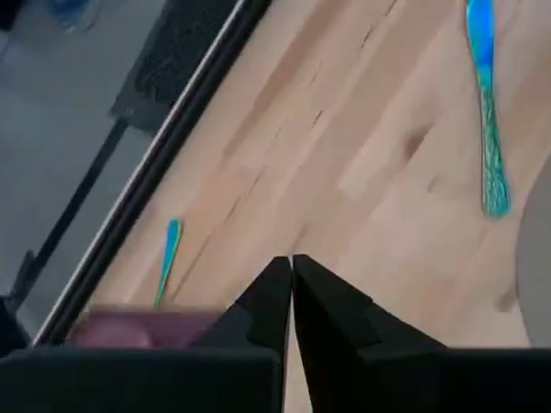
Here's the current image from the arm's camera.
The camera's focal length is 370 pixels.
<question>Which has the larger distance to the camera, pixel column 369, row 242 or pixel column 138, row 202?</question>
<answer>Pixel column 138, row 202</answer>
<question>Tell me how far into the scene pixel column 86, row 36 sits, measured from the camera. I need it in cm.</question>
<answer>~178.0 cm</answer>
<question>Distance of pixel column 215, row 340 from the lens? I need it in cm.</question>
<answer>~6.0 cm</answer>
